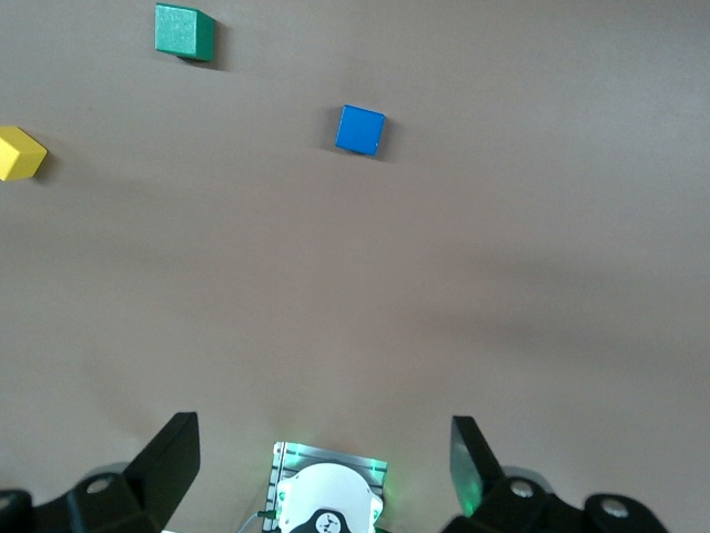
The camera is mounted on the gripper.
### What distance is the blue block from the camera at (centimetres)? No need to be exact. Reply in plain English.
Its depth is about 51 centimeters.

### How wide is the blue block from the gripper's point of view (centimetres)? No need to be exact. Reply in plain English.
Best guess: 5 centimeters.

